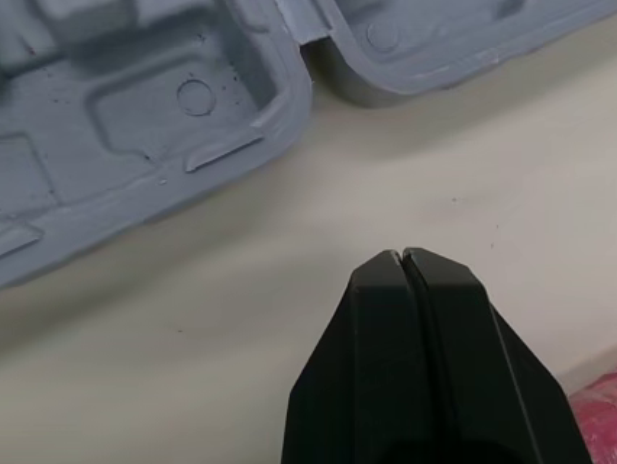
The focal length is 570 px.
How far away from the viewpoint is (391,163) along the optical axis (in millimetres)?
130

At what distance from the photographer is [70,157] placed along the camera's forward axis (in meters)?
0.112

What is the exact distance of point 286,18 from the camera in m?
0.110

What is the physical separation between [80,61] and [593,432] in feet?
0.437

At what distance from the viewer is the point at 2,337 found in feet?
0.364

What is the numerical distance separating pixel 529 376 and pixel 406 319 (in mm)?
16

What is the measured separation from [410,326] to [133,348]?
0.068 meters

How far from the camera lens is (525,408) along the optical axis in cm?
6.0

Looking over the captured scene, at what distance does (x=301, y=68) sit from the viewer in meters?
0.108

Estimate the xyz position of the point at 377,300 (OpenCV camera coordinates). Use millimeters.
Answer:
(9, 9, 73)

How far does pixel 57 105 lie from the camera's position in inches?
4.42

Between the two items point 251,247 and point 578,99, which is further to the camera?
point 578,99

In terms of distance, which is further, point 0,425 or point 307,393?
point 0,425

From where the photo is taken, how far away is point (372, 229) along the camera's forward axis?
0.418ft

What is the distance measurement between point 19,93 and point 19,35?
1.1 cm

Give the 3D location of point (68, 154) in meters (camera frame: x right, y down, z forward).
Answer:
(-0.046, -0.015, 0.112)

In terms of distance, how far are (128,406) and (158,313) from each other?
0.019 metres

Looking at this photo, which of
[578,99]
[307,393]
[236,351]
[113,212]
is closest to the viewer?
[307,393]

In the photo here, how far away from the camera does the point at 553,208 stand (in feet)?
0.456

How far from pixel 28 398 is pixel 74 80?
0.200 feet

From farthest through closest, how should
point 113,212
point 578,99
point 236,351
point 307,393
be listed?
point 578,99, point 236,351, point 113,212, point 307,393

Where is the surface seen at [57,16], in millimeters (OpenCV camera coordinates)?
(-46, -39, 106)

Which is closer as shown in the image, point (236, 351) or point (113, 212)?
point (113, 212)
